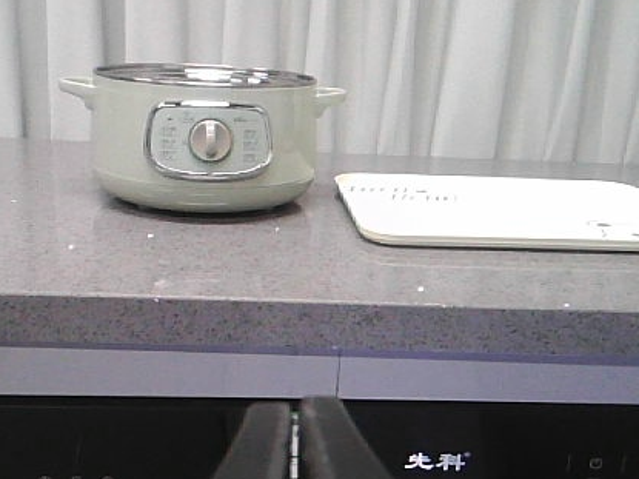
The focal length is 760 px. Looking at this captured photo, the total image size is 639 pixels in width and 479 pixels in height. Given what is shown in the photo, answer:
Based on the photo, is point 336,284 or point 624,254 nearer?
point 336,284

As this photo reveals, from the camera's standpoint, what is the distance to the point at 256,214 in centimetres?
79.6

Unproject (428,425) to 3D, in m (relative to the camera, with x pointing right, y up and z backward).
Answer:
(0.089, -0.152, -0.625)

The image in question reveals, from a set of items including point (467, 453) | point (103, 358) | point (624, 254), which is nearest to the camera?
point (103, 358)

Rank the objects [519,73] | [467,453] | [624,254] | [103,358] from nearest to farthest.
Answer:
[103,358]
[467,453]
[624,254]
[519,73]

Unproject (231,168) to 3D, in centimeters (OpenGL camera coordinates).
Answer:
(-8.4, 6.7, -73.0)

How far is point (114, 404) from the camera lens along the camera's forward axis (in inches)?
23.30

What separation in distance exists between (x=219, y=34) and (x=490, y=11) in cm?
39.8

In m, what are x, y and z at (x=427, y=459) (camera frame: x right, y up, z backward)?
(0.089, -0.183, -0.635)

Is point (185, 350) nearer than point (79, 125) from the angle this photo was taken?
Yes

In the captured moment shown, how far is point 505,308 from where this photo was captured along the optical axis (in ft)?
1.92

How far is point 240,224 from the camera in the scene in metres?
0.76

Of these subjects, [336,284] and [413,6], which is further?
[413,6]

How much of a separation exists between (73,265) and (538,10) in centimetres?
84.7

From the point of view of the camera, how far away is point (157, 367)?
58.5cm

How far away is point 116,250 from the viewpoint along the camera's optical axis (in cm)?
65.8

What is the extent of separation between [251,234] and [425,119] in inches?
21.94

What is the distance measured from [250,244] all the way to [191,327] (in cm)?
14.4

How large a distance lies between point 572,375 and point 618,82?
0.74 m

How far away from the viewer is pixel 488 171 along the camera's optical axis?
1102 millimetres

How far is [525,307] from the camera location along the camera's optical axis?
59.0cm

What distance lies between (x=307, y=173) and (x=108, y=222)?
21.3cm

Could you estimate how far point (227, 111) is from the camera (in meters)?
0.72
